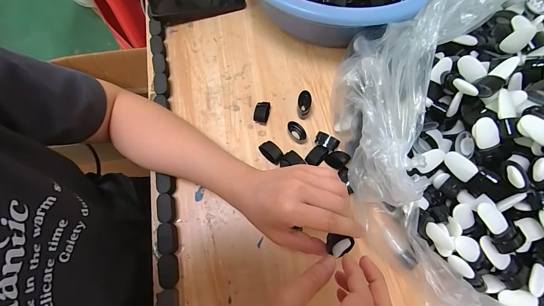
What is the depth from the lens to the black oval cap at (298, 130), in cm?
36.5
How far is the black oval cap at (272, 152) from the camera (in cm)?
35.4
